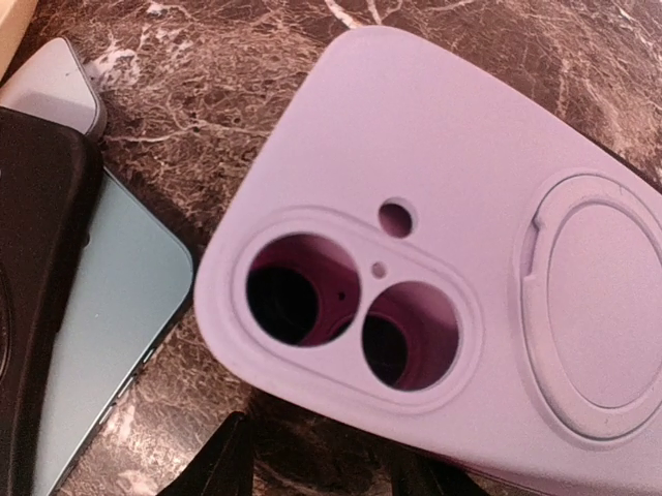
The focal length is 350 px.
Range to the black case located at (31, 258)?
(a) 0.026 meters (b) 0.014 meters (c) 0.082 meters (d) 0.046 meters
c
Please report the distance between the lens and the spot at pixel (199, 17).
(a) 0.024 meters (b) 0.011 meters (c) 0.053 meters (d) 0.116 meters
d
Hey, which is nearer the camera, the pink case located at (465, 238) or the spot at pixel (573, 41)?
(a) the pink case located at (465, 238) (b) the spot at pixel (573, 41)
a
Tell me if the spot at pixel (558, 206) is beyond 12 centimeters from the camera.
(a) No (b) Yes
a
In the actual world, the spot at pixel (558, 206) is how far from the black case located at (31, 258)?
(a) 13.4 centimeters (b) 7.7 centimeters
a
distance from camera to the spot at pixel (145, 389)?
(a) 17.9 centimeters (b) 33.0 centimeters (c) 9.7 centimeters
c
